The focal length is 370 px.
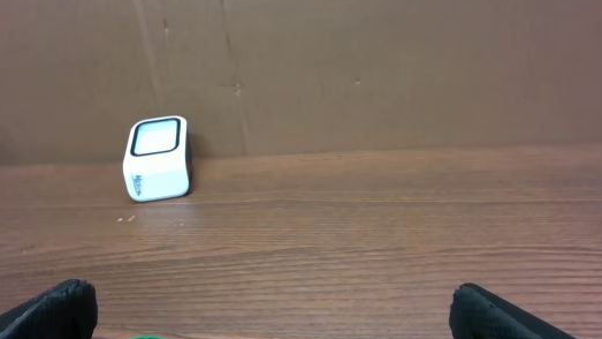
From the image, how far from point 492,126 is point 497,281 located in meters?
0.319

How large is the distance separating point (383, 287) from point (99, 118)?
1.892 ft

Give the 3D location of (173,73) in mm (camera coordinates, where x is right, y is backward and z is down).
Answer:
(-213, -605, -160)

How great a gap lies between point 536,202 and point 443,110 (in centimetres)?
19.5

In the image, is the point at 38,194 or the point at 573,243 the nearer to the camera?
the point at 573,243

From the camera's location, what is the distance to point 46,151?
0.701 m

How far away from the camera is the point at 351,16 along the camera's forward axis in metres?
0.542

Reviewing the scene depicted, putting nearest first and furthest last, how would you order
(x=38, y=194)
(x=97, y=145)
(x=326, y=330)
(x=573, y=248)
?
(x=326, y=330) → (x=573, y=248) → (x=38, y=194) → (x=97, y=145)

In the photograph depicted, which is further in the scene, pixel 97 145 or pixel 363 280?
pixel 97 145

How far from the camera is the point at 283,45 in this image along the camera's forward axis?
22.38 inches

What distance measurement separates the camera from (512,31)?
20.93 inches

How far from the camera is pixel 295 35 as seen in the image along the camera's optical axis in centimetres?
56.1

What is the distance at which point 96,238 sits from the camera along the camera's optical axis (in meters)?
0.456

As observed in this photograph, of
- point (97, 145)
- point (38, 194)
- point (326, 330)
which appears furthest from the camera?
point (97, 145)

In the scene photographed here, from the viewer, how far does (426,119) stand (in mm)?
598

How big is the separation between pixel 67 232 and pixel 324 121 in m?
0.409

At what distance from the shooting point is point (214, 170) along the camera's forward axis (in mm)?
614

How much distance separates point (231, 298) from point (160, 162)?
0.248 metres

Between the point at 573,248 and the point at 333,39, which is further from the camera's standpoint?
the point at 333,39

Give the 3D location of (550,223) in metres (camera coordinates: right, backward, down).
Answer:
(0.266, -0.418, 0.057)

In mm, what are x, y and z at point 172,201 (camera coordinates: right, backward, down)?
(-186, -527, 46)

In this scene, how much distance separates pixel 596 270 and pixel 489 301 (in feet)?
1.170

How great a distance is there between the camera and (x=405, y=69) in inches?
22.35
